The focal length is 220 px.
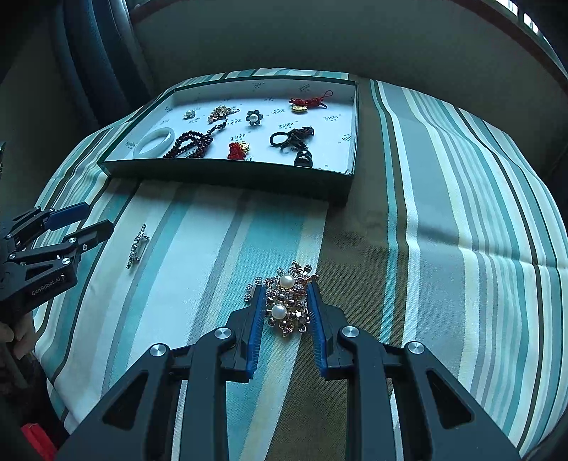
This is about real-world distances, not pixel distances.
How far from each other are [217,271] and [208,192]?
0.083 m

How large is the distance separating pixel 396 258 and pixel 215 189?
0.553 ft

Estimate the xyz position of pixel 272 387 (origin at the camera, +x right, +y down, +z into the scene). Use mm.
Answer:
(-9, 94, 112)

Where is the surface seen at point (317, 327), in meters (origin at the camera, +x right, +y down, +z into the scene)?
(0.012, 0.036, 0.081)

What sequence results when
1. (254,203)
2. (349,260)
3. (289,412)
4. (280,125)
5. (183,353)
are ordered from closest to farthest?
(183,353), (289,412), (349,260), (254,203), (280,125)

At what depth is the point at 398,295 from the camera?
13.3 cm

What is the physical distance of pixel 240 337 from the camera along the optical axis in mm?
76

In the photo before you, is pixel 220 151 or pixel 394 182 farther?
pixel 220 151

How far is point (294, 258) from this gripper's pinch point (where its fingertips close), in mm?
34

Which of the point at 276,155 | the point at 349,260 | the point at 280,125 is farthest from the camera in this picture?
the point at 280,125

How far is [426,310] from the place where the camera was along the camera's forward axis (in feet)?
0.410

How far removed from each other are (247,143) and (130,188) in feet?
0.522

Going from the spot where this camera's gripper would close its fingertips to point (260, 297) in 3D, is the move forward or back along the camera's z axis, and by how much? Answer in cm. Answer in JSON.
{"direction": "back", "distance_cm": 2.4}

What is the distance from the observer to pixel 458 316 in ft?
0.385

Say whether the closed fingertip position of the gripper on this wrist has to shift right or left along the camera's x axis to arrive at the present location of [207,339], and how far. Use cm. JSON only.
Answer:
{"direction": "left", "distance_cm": 3.0}

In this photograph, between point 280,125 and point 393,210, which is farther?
point 280,125

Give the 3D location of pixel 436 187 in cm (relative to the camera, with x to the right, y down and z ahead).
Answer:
(15.5, -5.2, 18.0)

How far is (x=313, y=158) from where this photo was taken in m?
0.206

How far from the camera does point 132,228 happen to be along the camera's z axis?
183mm

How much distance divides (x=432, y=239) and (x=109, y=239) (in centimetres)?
31.8

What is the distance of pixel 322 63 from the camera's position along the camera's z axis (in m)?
0.540

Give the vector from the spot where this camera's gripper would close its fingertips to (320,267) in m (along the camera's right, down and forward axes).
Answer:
(0.023, -0.015, 0.021)

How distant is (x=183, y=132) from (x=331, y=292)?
0.287 m

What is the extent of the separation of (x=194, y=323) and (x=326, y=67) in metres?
0.774

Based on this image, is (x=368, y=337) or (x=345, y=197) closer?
(x=368, y=337)

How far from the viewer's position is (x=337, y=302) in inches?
5.37

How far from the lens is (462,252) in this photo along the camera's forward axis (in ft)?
0.466
